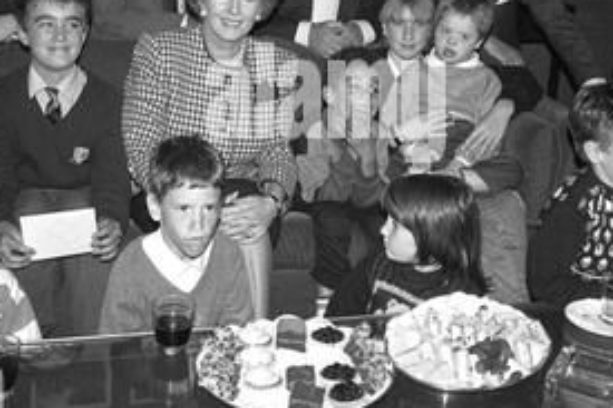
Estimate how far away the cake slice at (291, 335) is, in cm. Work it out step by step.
Endpoints: (291, 315), (291, 350)
Actual span: about 7.5 cm
Span in the image = 350 - 315 = 35 px
Focal length: about 1020 px
Distance = focal length * actual span / span in the image = 1020 * 7.5 / 35 = 218.6 cm
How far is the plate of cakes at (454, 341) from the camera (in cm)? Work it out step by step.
Endpoints: (385, 342), (551, 342)
Actual span: about 35.4 cm
Span in the image = 551 - 385 = 166 px
Distance = focal length * actual span / span in the image = 1020 * 35.4 / 166 = 217.5 cm
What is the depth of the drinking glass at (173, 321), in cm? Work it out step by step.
Endpoints: (173, 296), (173, 353)
Actual span: about 12.2 cm
Span in the image = 353 - 296 = 57 px
Distance = focal length * actual span / span in the image = 1020 * 12.2 / 57 = 218.3 cm
